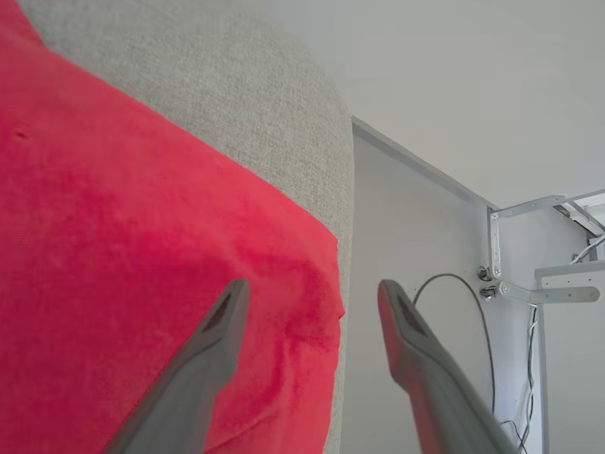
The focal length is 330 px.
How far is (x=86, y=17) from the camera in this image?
177 millimetres

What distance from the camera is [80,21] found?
17.4 centimetres

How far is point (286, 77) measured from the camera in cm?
25.8

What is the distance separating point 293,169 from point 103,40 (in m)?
0.12

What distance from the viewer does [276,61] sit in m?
0.26

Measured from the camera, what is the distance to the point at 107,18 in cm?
18.4

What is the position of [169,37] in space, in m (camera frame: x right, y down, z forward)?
(-0.079, -0.112, 0.205)

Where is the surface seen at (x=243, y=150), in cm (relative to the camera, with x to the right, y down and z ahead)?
(-3.6, -4.7, 20.8)

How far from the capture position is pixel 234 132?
0.21 m

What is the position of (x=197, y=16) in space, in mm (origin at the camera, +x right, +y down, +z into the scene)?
(-68, -137, 225)

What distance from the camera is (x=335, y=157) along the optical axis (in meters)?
0.26

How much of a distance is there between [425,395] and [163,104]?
187 mm

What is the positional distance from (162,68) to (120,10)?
0.04 m

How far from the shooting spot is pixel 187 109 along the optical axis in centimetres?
19.4

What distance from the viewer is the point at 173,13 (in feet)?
0.70
